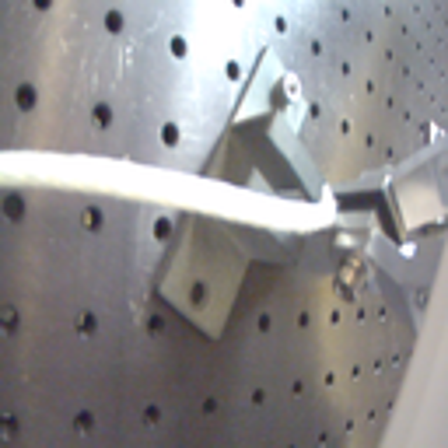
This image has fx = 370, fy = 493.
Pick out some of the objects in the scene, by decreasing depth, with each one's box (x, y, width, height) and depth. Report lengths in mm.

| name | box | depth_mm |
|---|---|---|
| metal bolt | [276, 74, 25, 31] | 146 |
| gray metal bracket | [158, 49, 164, 291] | 129 |
| metal bolt | [0, 304, 18, 32] | 102 |

